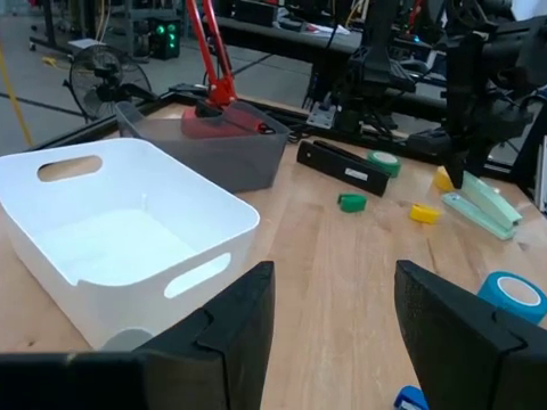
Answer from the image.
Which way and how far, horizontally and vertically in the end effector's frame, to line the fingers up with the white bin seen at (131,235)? 18.2 cm left and 9.9 cm down
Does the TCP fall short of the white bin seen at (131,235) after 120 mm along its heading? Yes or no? Yes
